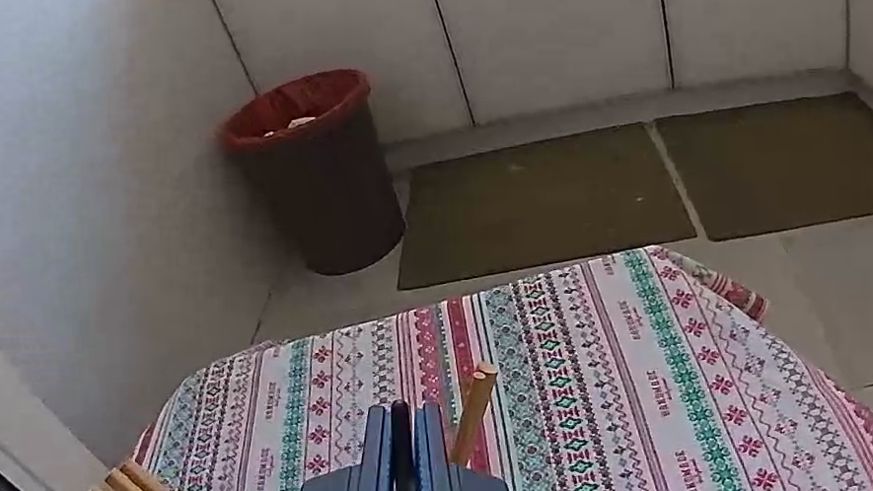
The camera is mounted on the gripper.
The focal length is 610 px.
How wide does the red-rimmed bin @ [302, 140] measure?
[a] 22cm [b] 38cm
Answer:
a
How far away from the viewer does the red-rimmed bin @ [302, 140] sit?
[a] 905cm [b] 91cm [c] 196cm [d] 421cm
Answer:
b
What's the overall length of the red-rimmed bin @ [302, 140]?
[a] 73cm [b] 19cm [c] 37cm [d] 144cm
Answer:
c
